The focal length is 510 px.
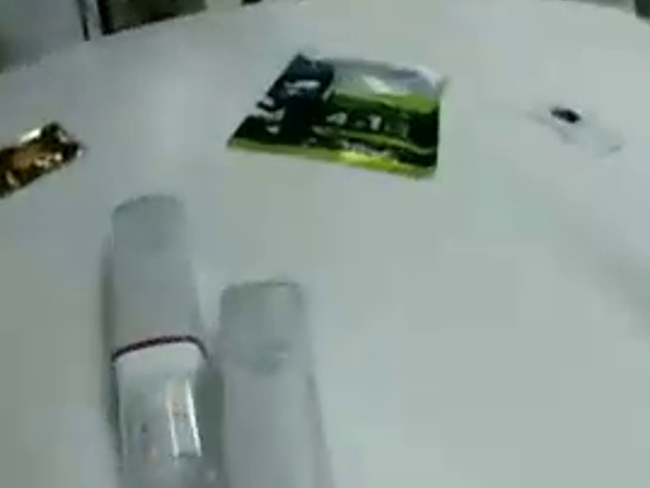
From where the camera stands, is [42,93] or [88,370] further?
[42,93]

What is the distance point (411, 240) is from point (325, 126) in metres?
0.106

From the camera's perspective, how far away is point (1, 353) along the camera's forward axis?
0.564 ft

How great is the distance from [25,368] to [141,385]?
2.73 inches

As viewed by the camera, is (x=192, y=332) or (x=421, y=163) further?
(x=421, y=163)

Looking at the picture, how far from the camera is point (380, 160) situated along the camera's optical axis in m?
0.275

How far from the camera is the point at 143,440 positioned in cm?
12.8

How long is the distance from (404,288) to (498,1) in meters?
0.625

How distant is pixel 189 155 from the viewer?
279mm

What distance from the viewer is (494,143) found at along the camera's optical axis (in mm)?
306

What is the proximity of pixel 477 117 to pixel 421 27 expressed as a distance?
0.206m

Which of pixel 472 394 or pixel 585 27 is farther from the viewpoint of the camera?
pixel 585 27

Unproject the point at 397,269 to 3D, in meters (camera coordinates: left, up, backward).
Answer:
(-0.030, -0.010, -0.214)

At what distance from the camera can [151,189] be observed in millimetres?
254

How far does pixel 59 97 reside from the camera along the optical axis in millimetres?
356

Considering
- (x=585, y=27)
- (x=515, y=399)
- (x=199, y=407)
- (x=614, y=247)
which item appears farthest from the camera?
(x=585, y=27)

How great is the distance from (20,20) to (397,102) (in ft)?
5.405

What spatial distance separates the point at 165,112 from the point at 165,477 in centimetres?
25.9

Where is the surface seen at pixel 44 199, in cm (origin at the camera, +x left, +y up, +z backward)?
(15.1, 3.1, -25.1)

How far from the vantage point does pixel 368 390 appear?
169 millimetres

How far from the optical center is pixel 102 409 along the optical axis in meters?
0.157

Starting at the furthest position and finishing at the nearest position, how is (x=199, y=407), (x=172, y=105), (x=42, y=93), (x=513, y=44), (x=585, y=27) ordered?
1. (x=585, y=27)
2. (x=513, y=44)
3. (x=42, y=93)
4. (x=172, y=105)
5. (x=199, y=407)

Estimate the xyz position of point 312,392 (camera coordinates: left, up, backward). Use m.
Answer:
(0.003, -0.041, -0.138)
